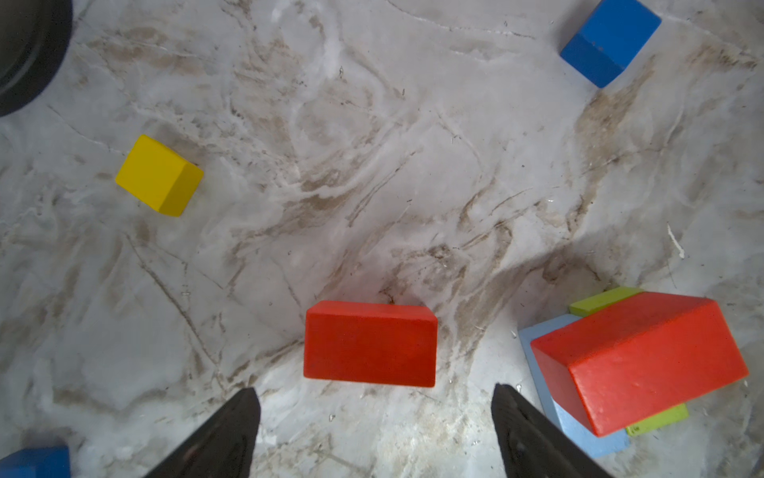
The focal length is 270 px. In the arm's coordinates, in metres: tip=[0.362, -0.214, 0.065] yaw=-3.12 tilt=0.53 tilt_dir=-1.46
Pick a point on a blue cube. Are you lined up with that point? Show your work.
Blue cube: at (619, 27)
Where the gripper would land: (378, 375)
Gap right in the image ≈ 0.119 m
Gap up in the image ≈ 0.157 m
Image right, in the arm's axes = (cos(yaw), sin(yaw)) = (cos(-3.12), sin(-3.12)) = (-1.000, -0.022)
Image up, in the arm's axes = (-sin(yaw), cos(yaw)) = (0.022, -1.000)
Move = gap right * image right + gap up * image up = 0.119 * (-1.000, -0.022) + 0.157 * (0.022, -1.000) = (-0.116, -0.160) m
Goal = tip + move = (0.362, -0.214) + (-0.116, -0.160) = (0.246, -0.374) m
Distance to move = sqrt((-0.116)^2 + (-0.160)^2) = 0.198 m
Lined up (within 0.02 m)? 0.198 >= 0.02, so no
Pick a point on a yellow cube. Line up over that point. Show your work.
Yellow cube: at (157, 176)
Where the gripper would land: (378, 375)
Gap right in the image ≈ -0.119 m
Gap up in the image ≈ 0.092 m
Image right, in the arm's axes = (cos(yaw), sin(yaw)) = (cos(-3.12), sin(-3.12)) = (-1.000, -0.022)
Image up, in the arm's axes = (-sin(yaw), cos(yaw)) = (0.022, -1.000)
Move = gap right * image right + gap up * image up = -0.119 * (-1.000, -0.022) + 0.092 * (0.022, -1.000) = (0.121, -0.089) m
Goal = tip + move = (0.362, -0.214) + (0.121, -0.089) = (0.483, -0.303) m
Distance to move = sqrt(0.121^2 + (-0.089)^2) = 0.150 m
Lined up to begin with (within 0.02 m)? 0.150 >= 0.02, so no
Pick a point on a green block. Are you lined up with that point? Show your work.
Green block: at (585, 307)
Where the gripper would land: (378, 375)
Gap right in the image ≈ 0.103 m
Gap up in the image ≈ 0.028 m
Image right, in the arm's axes = (cos(yaw), sin(yaw)) = (cos(-3.12), sin(-3.12)) = (-1.000, -0.022)
Image up, in the arm's axes = (-sin(yaw), cos(yaw)) = (0.022, -1.000)
Move = gap right * image right + gap up * image up = 0.103 * (-1.000, -0.022) + 0.028 * (0.022, -1.000) = (-0.102, -0.030) m
Goal = tip + move = (0.362, -0.214) + (-0.102, -0.030) = (0.260, -0.244) m
Distance to move = sqrt((-0.102)^2 + (-0.030)^2) = 0.106 m
Lined up (within 0.02 m)? 0.106 >= 0.02, so no
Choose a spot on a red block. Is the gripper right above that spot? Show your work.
Red block: at (651, 352)
Where the gripper would land: (378, 375)
Gap right in the image ≈ 0.102 m
Gap up in the image ≈ 0.016 m
Image right, in the arm's axes = (cos(yaw), sin(yaw)) = (cos(-3.12), sin(-3.12)) = (-1.000, -0.022)
Image up, in the arm's axes = (-sin(yaw), cos(yaw)) = (0.022, -1.000)
Move = gap right * image right + gap up * image up = 0.102 * (-1.000, -0.022) + 0.016 * (0.022, -1.000) = (-0.102, -0.018) m
Goal = tip + move = (0.362, -0.214) + (-0.102, -0.018) = (0.260, -0.232) m
Distance to move = sqrt((-0.102)^2 + (-0.018)^2) = 0.104 m
Lined up (within 0.02 m)? 0.104 >= 0.02, so no
